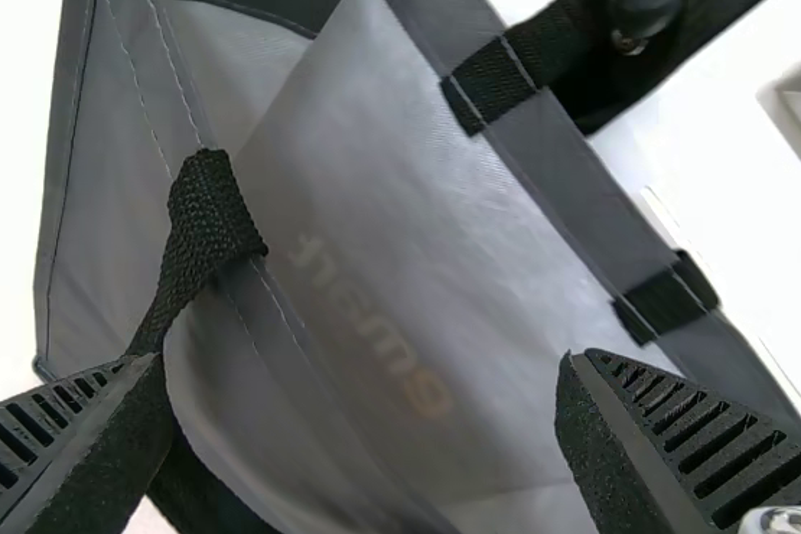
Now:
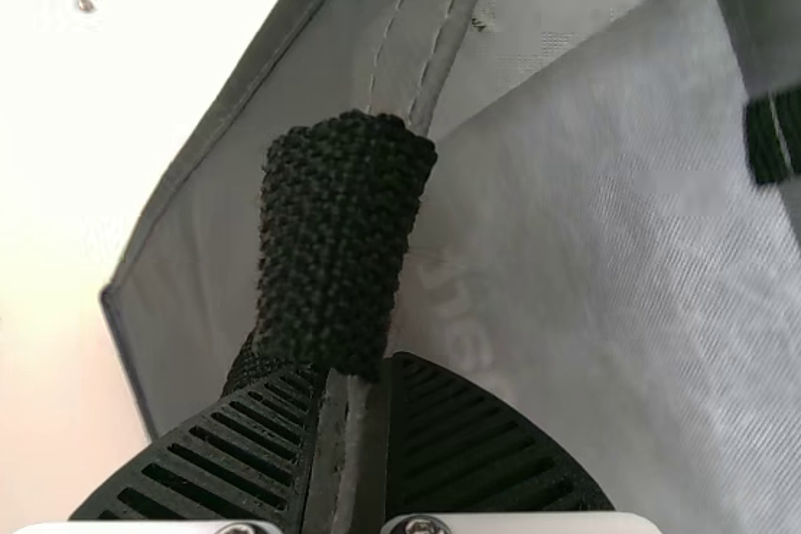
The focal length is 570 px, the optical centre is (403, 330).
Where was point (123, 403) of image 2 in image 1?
hidden
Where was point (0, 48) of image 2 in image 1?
out of view
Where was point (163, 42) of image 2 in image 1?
[22, 51]
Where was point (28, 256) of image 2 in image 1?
out of view
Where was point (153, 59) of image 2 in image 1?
[14, 69]
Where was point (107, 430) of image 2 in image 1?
hidden
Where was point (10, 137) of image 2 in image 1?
out of view
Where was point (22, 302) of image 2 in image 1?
out of view
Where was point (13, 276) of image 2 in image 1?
out of view
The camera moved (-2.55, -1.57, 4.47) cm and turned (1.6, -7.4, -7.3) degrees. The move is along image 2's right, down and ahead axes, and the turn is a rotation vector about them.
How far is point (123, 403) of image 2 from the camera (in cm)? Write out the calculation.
Same point in image 1: hidden, so can't triangulate
Depth by eye ≈ 42.1 cm
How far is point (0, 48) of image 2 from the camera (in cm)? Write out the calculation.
Same point in image 1: out of view, so can't triangulate
Depth by eye ≈ 45.9 cm
